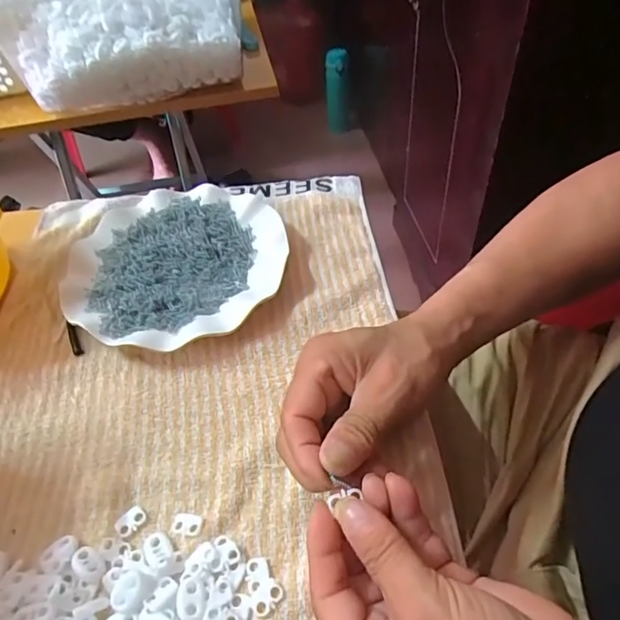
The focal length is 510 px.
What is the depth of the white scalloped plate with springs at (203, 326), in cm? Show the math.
Opposite edges: (60, 303), (286, 231)
Real span ≈ 20.3 cm
Span in pixels = √((286 − 60)² + (303 − 231)²) = 237 px
Distance = focal length × real span ÷ span in pixels = 510 × 20.3 ÷ 237 = 43.7 cm
